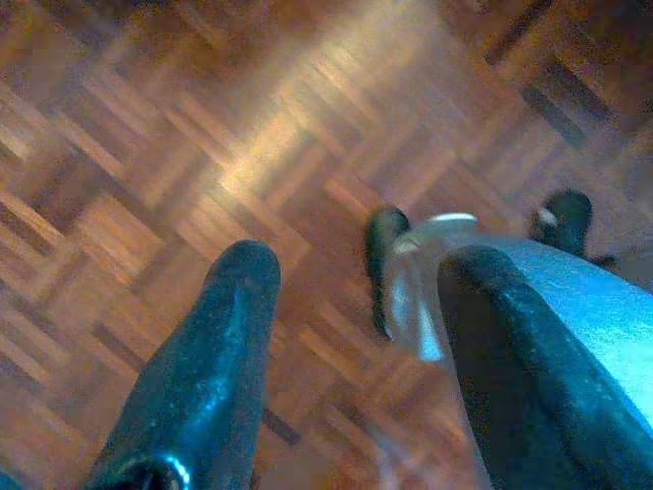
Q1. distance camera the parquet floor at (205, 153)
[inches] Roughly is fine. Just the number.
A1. 25

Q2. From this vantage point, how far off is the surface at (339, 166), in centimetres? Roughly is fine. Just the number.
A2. 62

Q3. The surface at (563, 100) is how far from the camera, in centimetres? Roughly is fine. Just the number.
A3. 60

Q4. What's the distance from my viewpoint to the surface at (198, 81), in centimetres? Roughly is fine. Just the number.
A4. 62

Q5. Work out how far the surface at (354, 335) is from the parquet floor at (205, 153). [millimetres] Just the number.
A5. 369

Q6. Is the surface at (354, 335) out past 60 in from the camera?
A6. no

